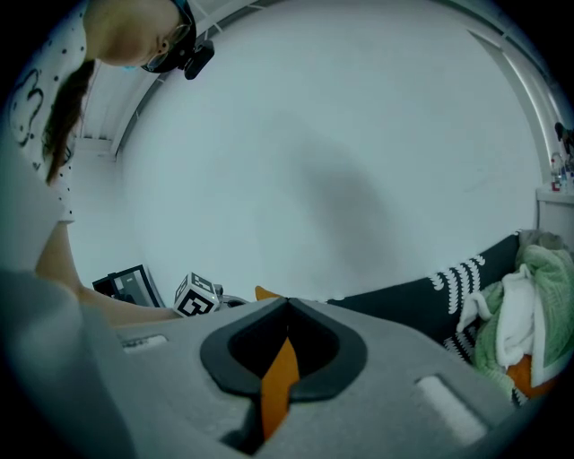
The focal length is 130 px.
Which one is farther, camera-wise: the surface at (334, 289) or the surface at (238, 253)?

The surface at (238, 253)

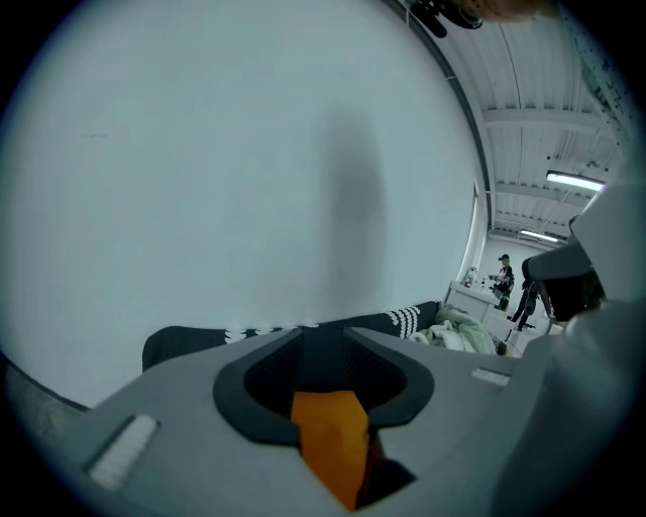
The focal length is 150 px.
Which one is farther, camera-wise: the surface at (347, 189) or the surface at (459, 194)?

The surface at (459, 194)

